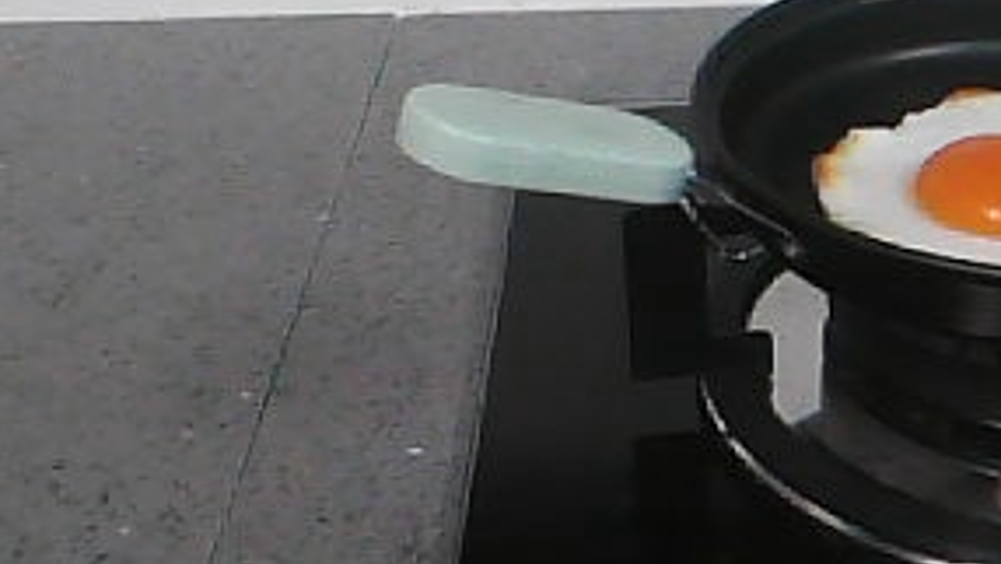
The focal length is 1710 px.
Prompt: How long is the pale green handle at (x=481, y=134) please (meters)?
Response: Roughly 0.063 meters.

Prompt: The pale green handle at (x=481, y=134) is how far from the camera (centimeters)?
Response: I'd estimate 33.9 centimeters.

